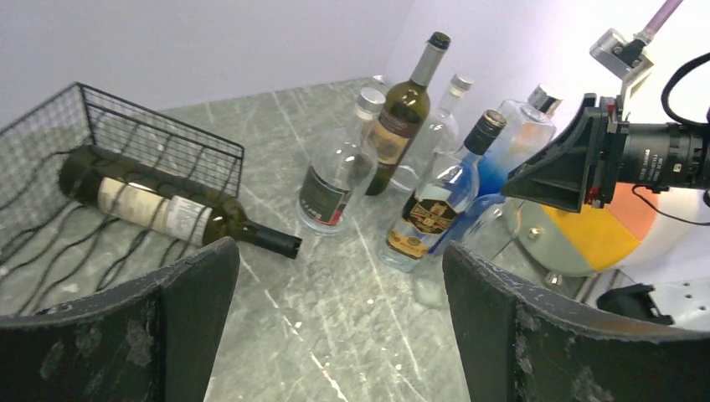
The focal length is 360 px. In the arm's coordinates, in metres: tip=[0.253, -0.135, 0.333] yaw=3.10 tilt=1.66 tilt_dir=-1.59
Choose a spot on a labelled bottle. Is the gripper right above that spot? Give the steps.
Labelled bottle: at (341, 169)
Going straight down, the gripper lands: below the picture
Gap right in the picture ≈ 0.053 m
Gap up in the picture ≈ 0.278 m
Picture right, in the arm's axes = (cos(yaw), sin(yaw)) = (cos(3.10), sin(3.10)) = (-0.999, 0.042)
Picture up, in the arm's axes = (-sin(yaw), cos(yaw)) = (-0.042, -0.999)
Move = gap right × picture right + gap up × picture up = 0.053 × (-0.999, 0.042) + 0.278 × (-0.042, -0.999) = (-0.065, -0.275) m
New position = tip + move = (0.253, -0.135) + (-0.065, -0.275) = (0.188, -0.410) m
Length of the move = √((-0.065)² + (-0.275)²) = 0.283 m
Lined up (within 0.02 m)? 0.283 ≥ 0.02, so no
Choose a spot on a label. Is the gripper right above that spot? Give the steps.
Label: at (324, 198)
Going straight down, the gripper lands: below the picture
Gap right in the picture ≈ 0.045 m
Gap up in the picture ≈ 0.267 m
Picture right, in the arm's axes = (cos(yaw), sin(yaw)) = (cos(3.10), sin(3.10)) = (-0.999, 0.042)
Picture up, in the arm's axes = (-sin(yaw), cos(yaw)) = (-0.042, -0.999)
Move = gap right × picture right + gap up × picture up = 0.045 × (-0.999, 0.042) + 0.267 × (-0.042, -0.999) = (-0.056, -0.265) m
New position = tip + move = (0.253, -0.135) + (-0.056, -0.265) = (0.197, -0.400) m
Length of the move = √((-0.056)² + (-0.265)²) = 0.271 m
Lined up (within 0.02 m)? 0.271 ≥ 0.02, so no
